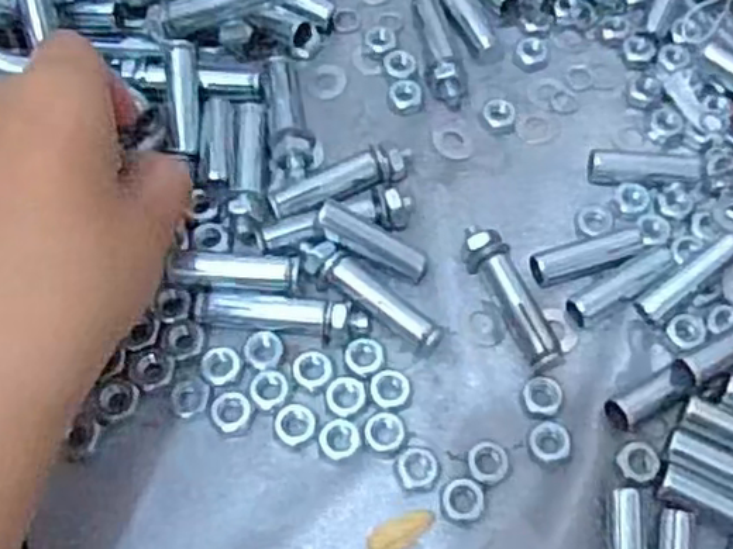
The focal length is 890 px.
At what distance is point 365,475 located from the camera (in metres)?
0.272

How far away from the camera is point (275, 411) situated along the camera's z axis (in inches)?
11.09

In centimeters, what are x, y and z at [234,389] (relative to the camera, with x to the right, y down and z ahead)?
(-4.2, 3.6, 28.5)

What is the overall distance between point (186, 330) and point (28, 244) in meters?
0.083

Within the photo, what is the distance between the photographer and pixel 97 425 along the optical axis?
0.277m

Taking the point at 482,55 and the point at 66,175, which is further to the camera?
the point at 482,55

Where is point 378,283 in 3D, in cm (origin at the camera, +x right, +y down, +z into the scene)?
(0.4, 0.3, 29.6)

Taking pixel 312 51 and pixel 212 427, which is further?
pixel 312 51

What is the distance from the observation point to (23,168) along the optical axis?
22.9 centimetres

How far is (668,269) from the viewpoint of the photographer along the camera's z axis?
0.300m

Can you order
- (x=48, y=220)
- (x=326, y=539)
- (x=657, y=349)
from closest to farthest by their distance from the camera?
(x=48, y=220)
(x=326, y=539)
(x=657, y=349)

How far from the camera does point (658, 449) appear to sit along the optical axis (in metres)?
0.273

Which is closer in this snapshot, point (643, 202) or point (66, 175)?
point (66, 175)

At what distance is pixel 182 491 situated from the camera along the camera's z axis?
271mm

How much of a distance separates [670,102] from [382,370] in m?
0.155

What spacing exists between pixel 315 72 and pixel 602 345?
6.01 inches

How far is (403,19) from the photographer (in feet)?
1.174

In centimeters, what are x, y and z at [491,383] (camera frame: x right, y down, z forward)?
(4.0, 3.5, 28.7)

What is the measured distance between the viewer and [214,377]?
286 millimetres

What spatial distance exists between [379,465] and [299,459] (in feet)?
0.081

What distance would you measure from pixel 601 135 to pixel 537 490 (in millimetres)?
141

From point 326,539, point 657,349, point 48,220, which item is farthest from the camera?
point 657,349

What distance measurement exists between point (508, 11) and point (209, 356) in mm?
184
